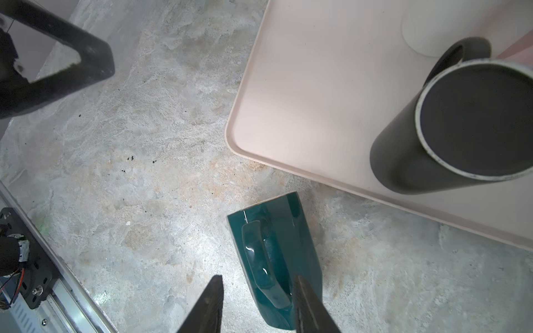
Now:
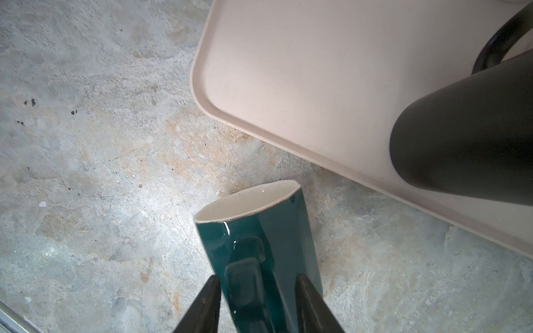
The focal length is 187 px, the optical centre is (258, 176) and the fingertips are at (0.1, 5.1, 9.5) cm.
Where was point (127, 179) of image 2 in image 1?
[182, 202]
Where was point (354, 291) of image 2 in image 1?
[361, 290]
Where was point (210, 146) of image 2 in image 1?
[237, 175]
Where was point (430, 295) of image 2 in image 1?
[438, 294]
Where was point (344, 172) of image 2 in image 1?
[336, 185]
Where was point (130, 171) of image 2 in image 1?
[185, 197]
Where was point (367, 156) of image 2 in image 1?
[354, 172]
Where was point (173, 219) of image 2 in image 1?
[211, 230]
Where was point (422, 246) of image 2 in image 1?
[418, 245]
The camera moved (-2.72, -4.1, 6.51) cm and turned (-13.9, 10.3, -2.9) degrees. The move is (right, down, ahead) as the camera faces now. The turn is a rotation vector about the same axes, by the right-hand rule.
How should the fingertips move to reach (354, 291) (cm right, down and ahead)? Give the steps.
Match in image 1: (361, 290)
Lens distortion: small
Corrected for the turn = (361, 290) rotated by (13.9, -10.3, 2.9) degrees = (309, 233)
Disparity in y = 233 − 291 = -58 px
Pixels from centre = 233 − 176 = 57 px
Depth = (focal length × move down − pixels from centre × move ahead) ÷ disparity = (187 × (-4.1) − 57 × 6.51) ÷ (-58) = (-766.7 − 371.07) ÷ (-58) = -1137.77 ÷ (-58) = 19.6 cm
Right of the camera ≈ 10.1 cm
Down from the camera ≈ 11.2 cm
From the fingertips = (right, down, depth) − fingertips = (10.1, 11.2, 19.6) − (0.1, 5.1, 9.5) = (10.0, 6.1, 10.1) cm
Would closing now pinch that exact spot? no
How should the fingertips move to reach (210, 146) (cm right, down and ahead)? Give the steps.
Match in image 1: (237, 175)
Lens distortion: small, but non-square pixels can throw off triangulation
Estimated depth ≈ 19.7 cm
Right of the camera ≈ -5.1 cm
Down from the camera ≈ -2.9 cm
From the fingertips = (right, down, depth) − fingertips = (-5.1, -2.9, 19.7) − (0.1, 5.1, 9.5) = (-5.2, -8.0, 10.2) cm
Would closing now pinch that exact spot? no
